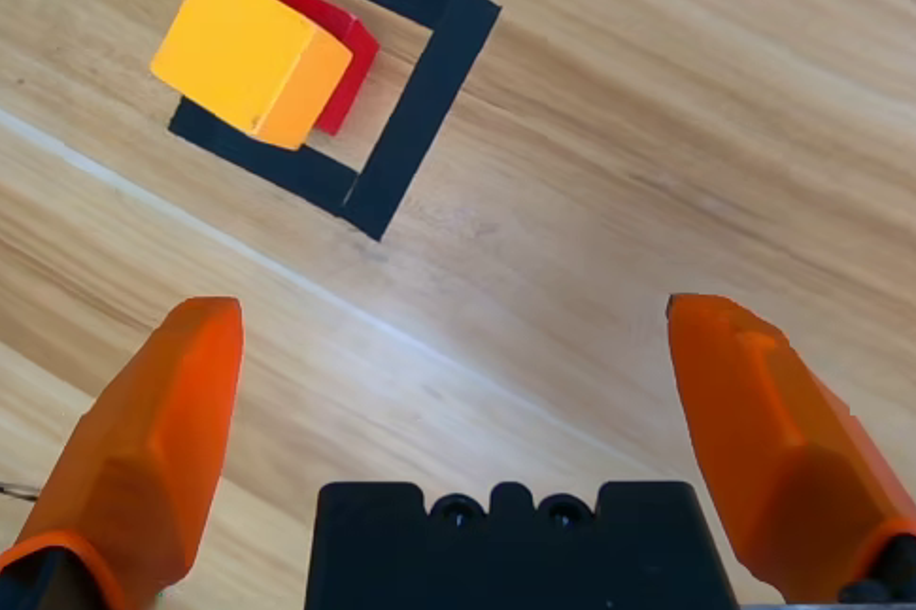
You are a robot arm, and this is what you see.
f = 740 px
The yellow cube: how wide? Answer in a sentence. In reality, the yellow cube is 0.053 m wide.
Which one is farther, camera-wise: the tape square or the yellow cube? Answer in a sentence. Of the tape square and the yellow cube, the camera is farther from the tape square.
